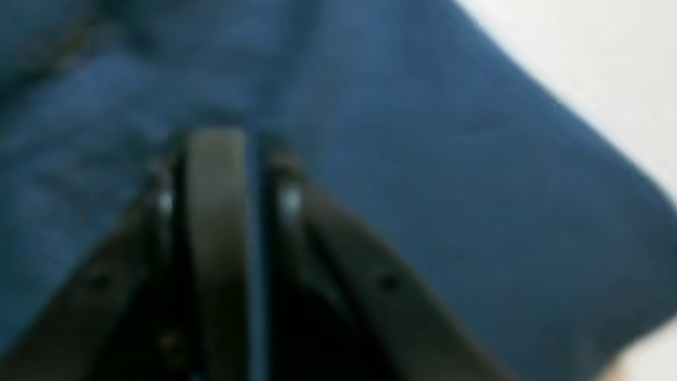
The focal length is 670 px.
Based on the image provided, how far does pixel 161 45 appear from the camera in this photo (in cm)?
19.7

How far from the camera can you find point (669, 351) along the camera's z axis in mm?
232

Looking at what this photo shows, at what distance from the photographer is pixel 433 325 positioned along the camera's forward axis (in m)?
0.076

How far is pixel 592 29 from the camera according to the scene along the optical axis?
25.7 centimetres

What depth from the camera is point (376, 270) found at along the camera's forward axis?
0.085m

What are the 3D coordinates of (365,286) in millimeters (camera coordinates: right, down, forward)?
(3, 12, 81)

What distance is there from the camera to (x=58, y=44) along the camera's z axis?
19.4 cm

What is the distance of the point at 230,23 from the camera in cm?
20.5

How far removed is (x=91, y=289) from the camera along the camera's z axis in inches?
3.14

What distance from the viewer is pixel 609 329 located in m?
0.216
